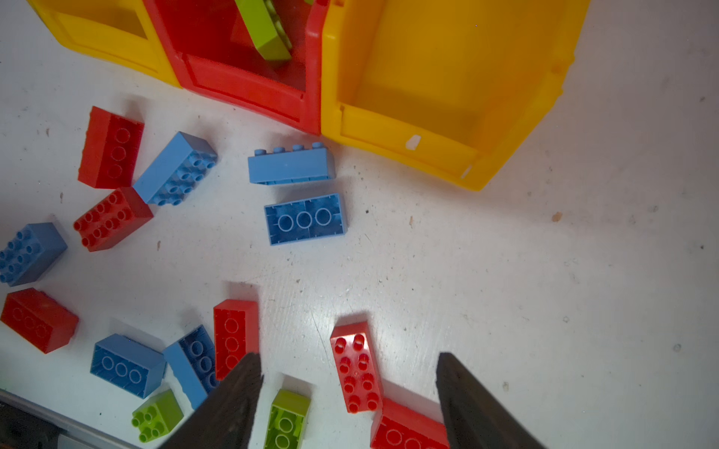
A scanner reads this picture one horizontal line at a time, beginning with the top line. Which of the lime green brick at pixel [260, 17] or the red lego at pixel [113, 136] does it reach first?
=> The lime green brick.
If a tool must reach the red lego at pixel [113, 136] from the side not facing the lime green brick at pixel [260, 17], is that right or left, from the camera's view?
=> Left.
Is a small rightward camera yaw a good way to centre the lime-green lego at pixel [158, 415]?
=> No.
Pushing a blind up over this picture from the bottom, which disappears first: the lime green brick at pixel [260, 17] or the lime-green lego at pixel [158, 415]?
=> The lime-green lego.
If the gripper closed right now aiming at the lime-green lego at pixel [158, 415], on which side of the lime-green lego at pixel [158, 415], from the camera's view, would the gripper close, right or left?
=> Right.
